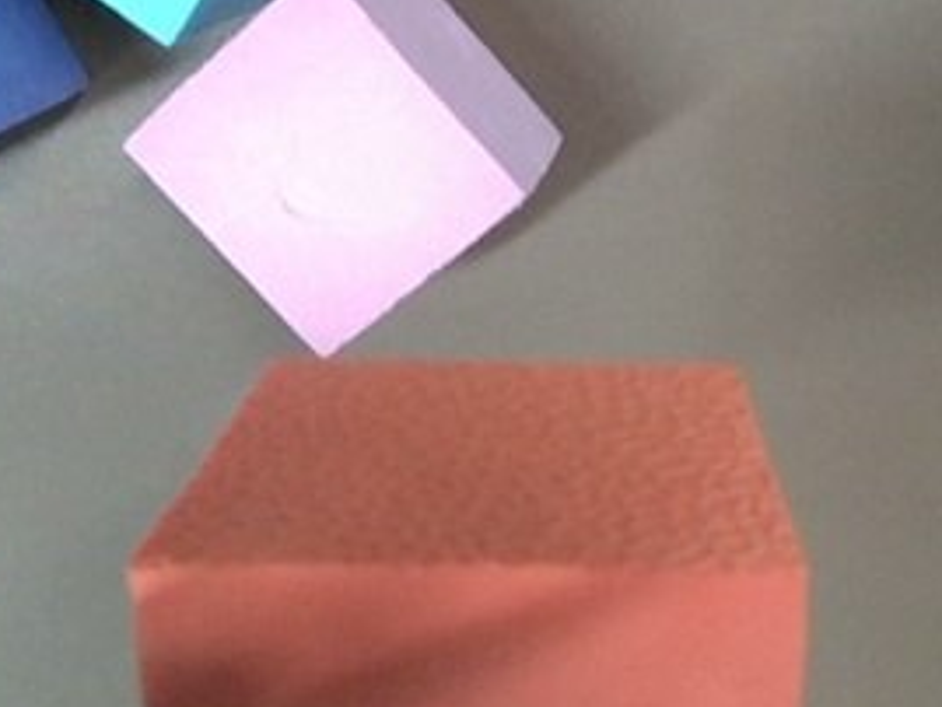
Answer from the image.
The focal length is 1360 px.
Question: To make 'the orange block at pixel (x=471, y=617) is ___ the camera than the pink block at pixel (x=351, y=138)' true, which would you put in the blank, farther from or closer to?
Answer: Closer to

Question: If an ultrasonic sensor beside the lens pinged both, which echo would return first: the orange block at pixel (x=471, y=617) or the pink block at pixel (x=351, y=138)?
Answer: The orange block

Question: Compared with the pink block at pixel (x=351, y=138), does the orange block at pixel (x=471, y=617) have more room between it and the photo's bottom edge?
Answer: No

